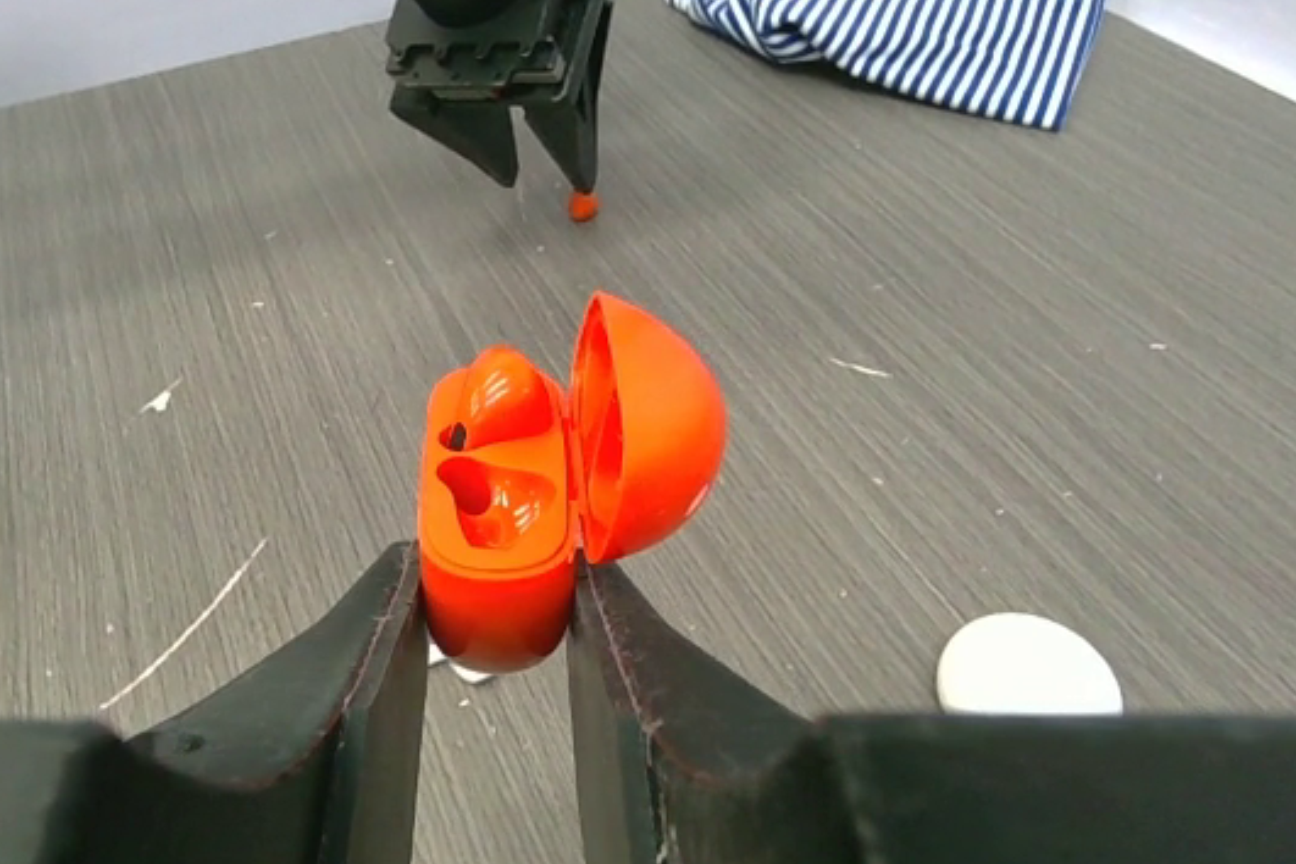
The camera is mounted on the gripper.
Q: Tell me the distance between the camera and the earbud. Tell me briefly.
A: Looks like 13.5 cm.
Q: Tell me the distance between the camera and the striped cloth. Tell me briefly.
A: Looks like 55.3 cm.
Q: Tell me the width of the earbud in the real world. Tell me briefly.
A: Approximately 1.3 cm.
